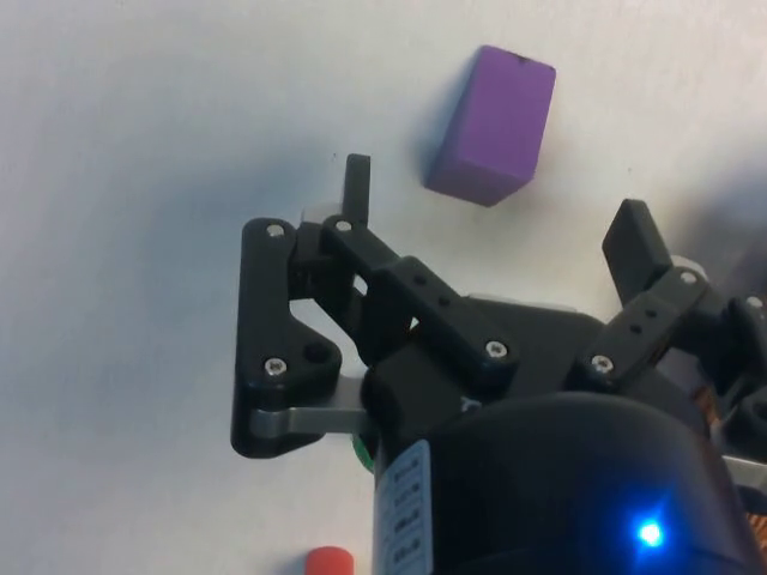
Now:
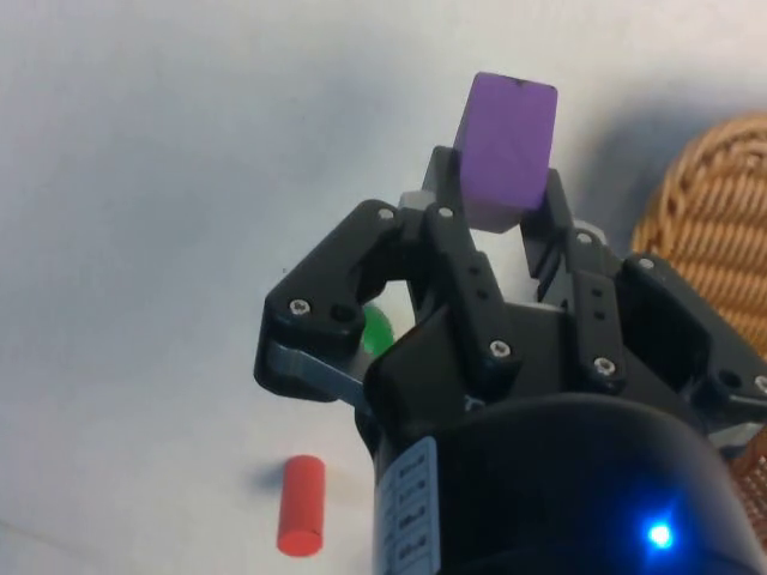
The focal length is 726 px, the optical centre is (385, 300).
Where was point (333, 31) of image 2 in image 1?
[385, 76]
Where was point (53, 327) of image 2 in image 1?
[39, 409]
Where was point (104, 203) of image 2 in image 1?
[99, 273]
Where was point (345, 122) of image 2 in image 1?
[394, 184]
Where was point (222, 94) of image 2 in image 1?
[244, 149]
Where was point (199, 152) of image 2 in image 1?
[215, 217]
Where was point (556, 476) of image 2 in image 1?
on the gripper
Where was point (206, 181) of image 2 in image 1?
[223, 249]
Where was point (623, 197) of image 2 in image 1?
[728, 271]
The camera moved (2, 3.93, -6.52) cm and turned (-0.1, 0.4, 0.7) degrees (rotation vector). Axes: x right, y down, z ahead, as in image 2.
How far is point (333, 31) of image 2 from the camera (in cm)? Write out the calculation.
Match in image 1: (385, 76)
Lens distortion: small
With the camera's turn undone = (385, 76) rotated by (0.1, -0.4, -0.7) degrees = (377, 75)
Parallax in x = 377 - 333 = 44 px
Pixels from centre = 377 - 385 = -8 px
Depth = (focal length * move right - pixels from centre * move ahead) / parallax = (726 * 2 - (-8) * (-6.52)) / 44 = (1452 - 52.16) / 44 = 1399.84 / 44 = 31.8 cm
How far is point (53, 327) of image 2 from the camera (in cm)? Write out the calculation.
Match in image 1: (39, 409)
Lens distortion: small
With the camera's turn undone = (39, 409) rotated by (0.1, -0.4, -0.7) degrees = (34, 412)
Parallax in y = 412 - 327 = 85 px
Pixels from centre = 412 - 300 = 112 px
Depth = (focal length * move down - pixels from centre * move ahead) / parallax = (726 * 3.93 - 112 * (-6.52)) / 85 = (2853.18 - (-730.24)) / 85 = 3583.42 / 85 = 42.2 cm
